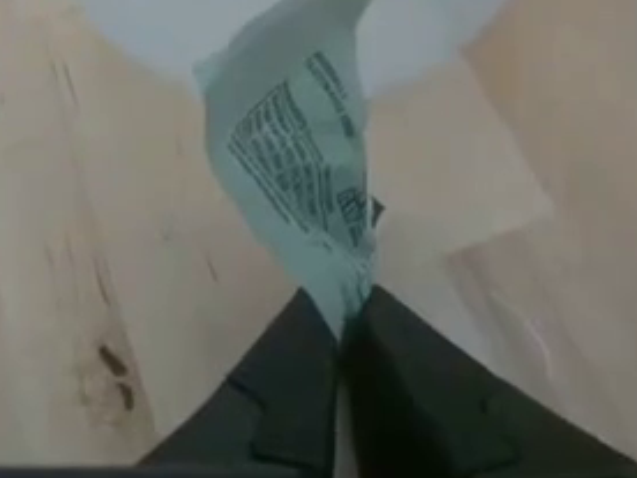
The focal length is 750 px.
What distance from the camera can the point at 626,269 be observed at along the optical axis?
123 millimetres

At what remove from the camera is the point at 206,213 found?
4.92 inches

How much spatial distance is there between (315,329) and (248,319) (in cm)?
2.8

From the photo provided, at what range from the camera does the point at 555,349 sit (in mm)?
118

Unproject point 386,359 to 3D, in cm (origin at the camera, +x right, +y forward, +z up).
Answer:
(0.7, 8.3, -1.3)

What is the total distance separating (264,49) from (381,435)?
2.02 inches

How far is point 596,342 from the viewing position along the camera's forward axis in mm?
118

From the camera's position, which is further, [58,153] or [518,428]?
[58,153]

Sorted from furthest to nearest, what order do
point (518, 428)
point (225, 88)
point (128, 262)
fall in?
point (128, 262) → point (225, 88) → point (518, 428)

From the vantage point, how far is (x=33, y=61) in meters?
0.136

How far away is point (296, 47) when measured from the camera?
10.0 cm

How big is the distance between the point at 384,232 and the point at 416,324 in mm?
33

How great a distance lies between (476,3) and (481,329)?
0.063 meters

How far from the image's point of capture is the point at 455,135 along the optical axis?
13.1 centimetres

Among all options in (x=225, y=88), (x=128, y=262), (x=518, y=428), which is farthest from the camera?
(x=128, y=262)

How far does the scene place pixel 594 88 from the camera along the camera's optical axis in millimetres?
135

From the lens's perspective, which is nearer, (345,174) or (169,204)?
(345,174)

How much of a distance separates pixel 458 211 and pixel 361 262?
0.026m

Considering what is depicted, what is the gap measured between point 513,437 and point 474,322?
0.053 meters

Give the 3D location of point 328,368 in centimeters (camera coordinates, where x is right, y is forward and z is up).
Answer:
(0.1, 8.0, -1.3)

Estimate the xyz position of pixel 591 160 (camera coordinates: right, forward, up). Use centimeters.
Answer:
(4.6, 13.0, 1.3)

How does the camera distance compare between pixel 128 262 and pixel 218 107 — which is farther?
pixel 128 262

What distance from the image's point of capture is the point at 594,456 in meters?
0.064
